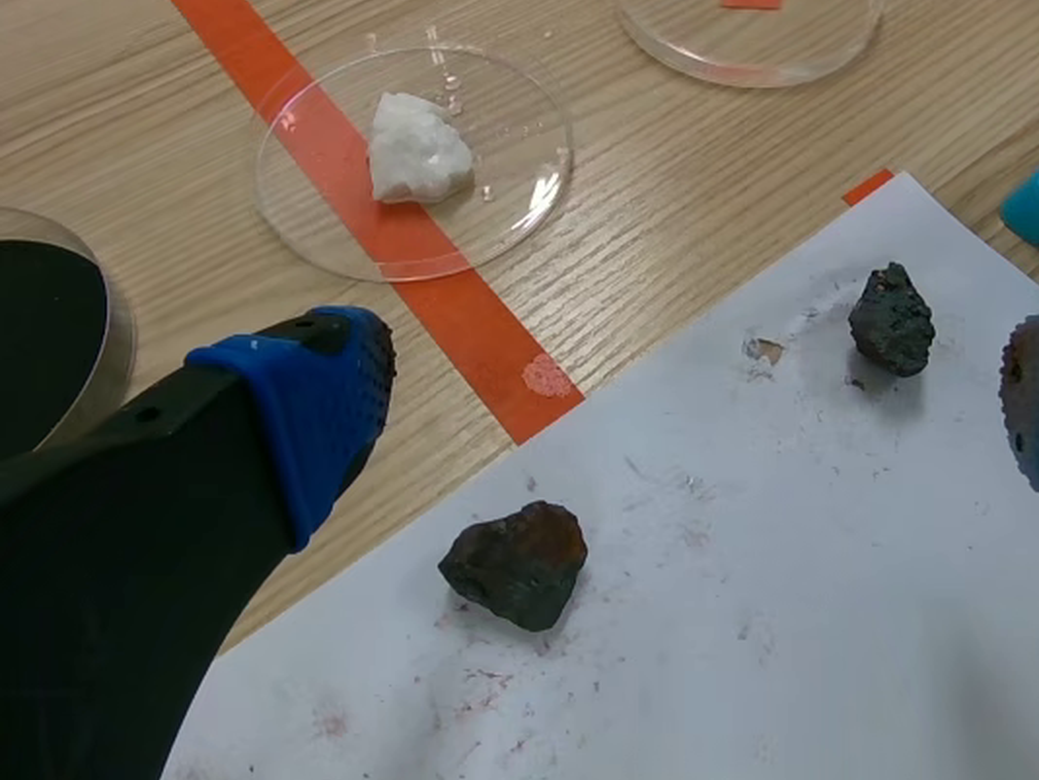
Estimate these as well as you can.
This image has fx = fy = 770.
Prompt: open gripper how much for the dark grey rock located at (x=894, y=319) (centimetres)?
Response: ~1.8 cm.

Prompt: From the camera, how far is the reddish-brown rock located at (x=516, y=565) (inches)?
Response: ~5.9 in.

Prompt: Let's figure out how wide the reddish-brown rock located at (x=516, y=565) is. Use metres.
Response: ~0.024 m.

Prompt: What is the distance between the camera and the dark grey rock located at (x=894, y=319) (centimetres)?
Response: ~17.9 cm.

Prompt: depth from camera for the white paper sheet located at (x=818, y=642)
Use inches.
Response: ~6.2 in.

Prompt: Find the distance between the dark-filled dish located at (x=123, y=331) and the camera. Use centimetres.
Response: ~18.9 cm.

